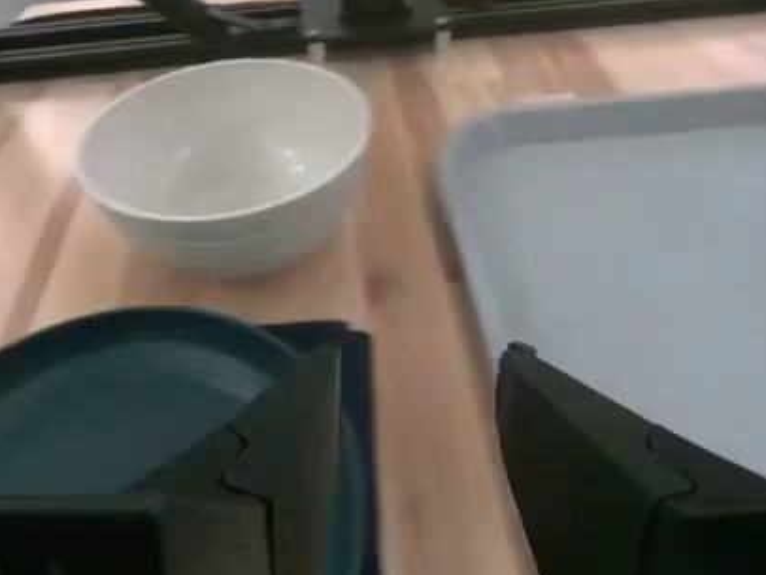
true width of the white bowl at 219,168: 135 mm.
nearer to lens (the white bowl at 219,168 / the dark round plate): The dark round plate.
